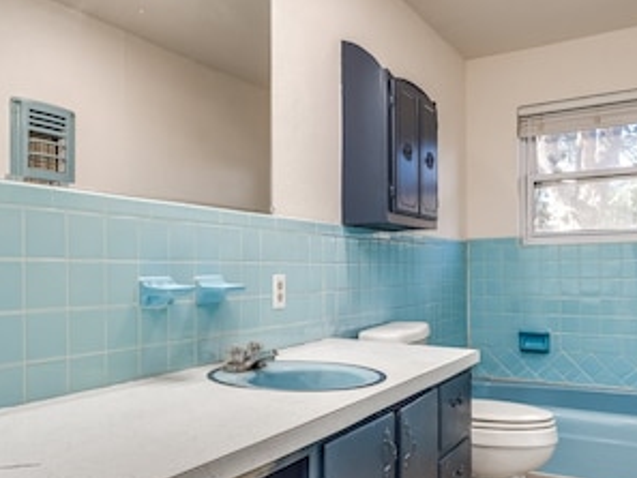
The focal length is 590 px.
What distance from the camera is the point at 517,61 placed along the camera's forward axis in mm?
3894

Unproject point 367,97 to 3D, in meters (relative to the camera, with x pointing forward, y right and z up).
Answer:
(2.42, 0.18, 0.57)

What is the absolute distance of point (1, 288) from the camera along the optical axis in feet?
3.57

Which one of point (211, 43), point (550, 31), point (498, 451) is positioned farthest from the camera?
point (550, 31)

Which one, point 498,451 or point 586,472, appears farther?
point 586,472

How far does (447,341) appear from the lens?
352 centimetres

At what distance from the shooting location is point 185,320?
1.56m

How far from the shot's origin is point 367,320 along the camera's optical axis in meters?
2.54

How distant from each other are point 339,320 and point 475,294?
1.85 metres

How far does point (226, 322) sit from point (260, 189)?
0.48m

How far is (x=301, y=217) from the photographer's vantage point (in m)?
2.17

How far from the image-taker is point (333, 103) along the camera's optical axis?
242cm

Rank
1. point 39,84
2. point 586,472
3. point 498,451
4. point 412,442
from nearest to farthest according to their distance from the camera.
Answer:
point 39,84
point 412,442
point 498,451
point 586,472

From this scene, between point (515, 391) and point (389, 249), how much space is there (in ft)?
5.00

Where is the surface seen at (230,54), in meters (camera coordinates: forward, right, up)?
(1.88, -0.29, 0.59)

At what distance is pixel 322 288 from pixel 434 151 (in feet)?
3.45

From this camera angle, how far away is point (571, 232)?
375cm

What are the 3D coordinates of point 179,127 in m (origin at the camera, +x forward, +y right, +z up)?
(1.68, -0.41, 0.32)

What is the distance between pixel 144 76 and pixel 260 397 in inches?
36.6

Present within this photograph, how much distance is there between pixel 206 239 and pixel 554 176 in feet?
9.14

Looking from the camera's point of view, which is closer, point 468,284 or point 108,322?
point 108,322

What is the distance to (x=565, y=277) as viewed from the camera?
146 inches

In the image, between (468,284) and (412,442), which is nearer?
(412,442)
